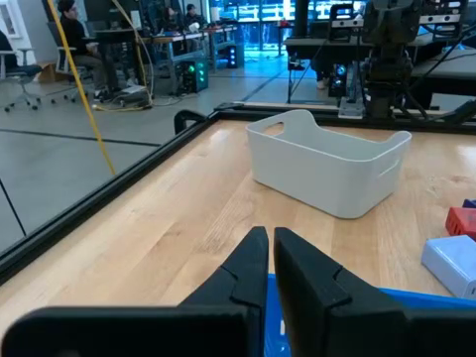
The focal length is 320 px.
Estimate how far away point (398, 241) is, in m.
0.360
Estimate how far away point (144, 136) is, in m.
3.446
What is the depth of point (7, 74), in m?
4.487
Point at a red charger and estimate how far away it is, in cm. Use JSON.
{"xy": [475, 222], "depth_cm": 33.8}
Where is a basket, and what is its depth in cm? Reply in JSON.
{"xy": [333, 169], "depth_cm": 37.8}
